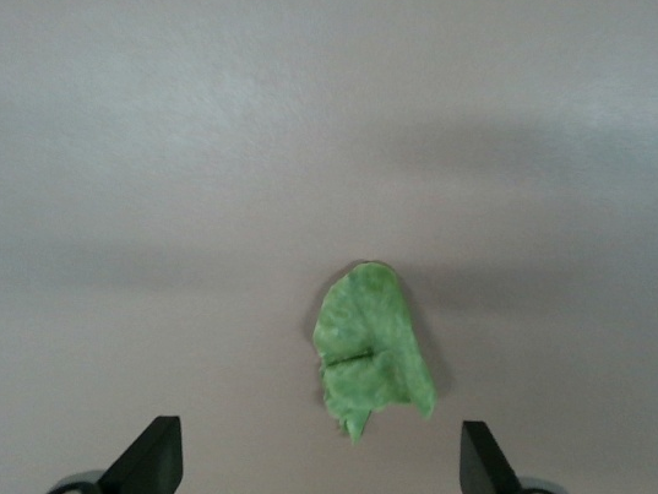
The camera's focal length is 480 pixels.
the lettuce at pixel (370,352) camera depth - 13.9 in
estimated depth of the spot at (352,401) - 14.0 in
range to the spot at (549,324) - 13.7 in
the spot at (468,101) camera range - 12.4 in
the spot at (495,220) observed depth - 13.1 in
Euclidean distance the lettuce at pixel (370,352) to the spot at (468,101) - 7.5 in
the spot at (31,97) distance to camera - 13.1 in
